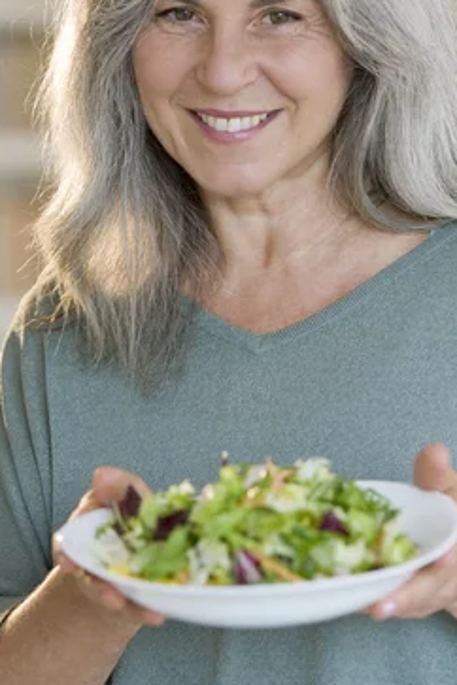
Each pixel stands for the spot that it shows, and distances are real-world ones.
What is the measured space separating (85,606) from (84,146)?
0.52 meters

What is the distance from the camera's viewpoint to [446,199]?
5.89ft

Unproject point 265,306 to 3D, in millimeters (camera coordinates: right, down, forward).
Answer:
(37, -36, 1826)

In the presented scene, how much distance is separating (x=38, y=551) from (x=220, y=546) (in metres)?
0.50

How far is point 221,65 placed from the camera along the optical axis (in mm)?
1653

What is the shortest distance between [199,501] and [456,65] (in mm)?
592

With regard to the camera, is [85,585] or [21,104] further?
[21,104]

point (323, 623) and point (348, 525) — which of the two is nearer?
point (348, 525)

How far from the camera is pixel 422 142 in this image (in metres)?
1.80

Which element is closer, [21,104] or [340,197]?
[340,197]

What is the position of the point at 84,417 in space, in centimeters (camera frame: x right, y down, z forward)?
(-14, 8, 183)

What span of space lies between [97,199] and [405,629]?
0.56 meters

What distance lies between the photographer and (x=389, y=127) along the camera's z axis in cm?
179

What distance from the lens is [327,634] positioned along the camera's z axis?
1.68 m

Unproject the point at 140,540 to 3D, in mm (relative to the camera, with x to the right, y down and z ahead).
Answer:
(-68, 154, 1430)

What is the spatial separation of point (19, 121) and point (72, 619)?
3599 mm

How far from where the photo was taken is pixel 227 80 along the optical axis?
65.1 inches

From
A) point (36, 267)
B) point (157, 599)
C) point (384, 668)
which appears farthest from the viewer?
point (36, 267)

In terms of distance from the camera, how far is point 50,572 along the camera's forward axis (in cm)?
175

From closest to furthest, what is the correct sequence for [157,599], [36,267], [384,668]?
[157,599]
[384,668]
[36,267]

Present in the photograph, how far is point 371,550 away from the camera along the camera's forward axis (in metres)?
1.41

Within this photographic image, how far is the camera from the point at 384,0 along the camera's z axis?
1.70 meters

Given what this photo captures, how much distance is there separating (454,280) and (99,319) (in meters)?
0.37
